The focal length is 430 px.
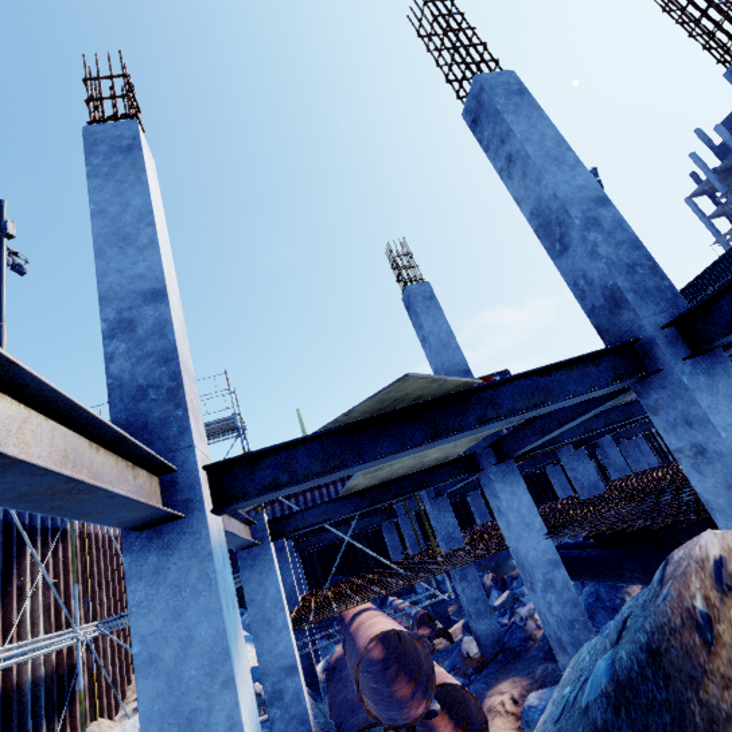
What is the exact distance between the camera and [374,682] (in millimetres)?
8955

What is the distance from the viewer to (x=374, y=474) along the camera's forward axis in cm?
718

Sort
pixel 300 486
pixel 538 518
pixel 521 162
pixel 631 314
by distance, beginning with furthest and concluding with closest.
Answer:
pixel 538 518, pixel 521 162, pixel 631 314, pixel 300 486

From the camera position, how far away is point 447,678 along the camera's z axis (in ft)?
25.3

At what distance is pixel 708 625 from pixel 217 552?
309 centimetres

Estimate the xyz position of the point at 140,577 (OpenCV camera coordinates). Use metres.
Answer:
(-1.59, 1.49, 3.02)

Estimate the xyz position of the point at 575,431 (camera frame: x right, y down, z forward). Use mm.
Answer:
(4552, 1416, 9586)

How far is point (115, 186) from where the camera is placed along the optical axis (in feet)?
14.5

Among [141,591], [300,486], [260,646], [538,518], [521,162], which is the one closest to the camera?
[141,591]

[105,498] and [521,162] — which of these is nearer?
[105,498]

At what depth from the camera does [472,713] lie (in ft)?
25.7

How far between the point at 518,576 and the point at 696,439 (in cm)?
1747

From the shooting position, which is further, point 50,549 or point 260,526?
point 50,549

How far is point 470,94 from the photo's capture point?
19.9ft

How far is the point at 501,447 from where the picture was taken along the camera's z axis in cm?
853

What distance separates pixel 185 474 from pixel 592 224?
193 inches

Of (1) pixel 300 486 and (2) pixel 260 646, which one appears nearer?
(1) pixel 300 486

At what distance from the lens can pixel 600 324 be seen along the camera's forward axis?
493 cm

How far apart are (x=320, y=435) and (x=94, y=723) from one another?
13169 mm

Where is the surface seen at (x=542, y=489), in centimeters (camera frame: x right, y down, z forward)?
(1159, 807, 2891)

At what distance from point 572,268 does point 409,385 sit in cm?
300

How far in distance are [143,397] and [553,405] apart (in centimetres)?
368

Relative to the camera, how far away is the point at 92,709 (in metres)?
11.5
